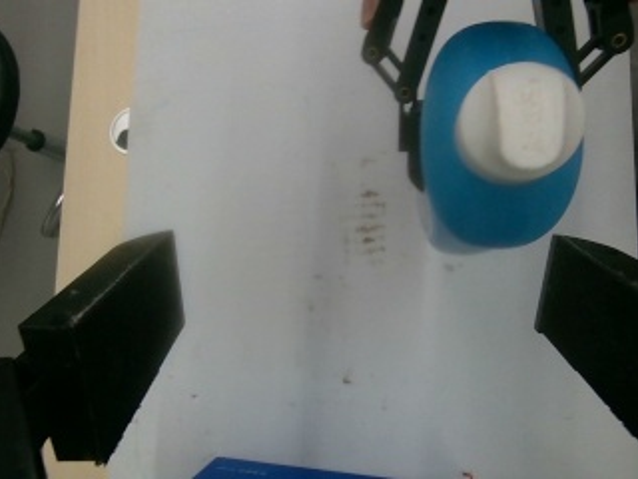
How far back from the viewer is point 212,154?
456 mm

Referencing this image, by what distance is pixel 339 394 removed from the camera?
410 millimetres

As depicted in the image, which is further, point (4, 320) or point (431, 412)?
point (4, 320)

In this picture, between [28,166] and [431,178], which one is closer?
[431,178]

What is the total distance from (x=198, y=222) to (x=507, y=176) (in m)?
0.38

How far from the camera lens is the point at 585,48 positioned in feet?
0.57

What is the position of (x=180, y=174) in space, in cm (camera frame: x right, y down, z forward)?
(-14.8, -6.9, 46.0)

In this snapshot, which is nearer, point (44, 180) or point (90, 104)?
point (90, 104)

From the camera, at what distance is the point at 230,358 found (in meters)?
0.43

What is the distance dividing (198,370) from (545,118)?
0.41 m

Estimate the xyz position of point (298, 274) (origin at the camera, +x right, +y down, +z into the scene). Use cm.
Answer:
(-2.1, 3.4, 42.9)

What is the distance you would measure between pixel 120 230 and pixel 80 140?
0.12 m

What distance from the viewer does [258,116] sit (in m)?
0.45

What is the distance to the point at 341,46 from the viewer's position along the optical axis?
17.48 inches

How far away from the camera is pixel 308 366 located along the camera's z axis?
1.371 ft

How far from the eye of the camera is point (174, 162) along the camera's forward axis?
462 millimetres

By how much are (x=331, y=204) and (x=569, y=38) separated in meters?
0.28
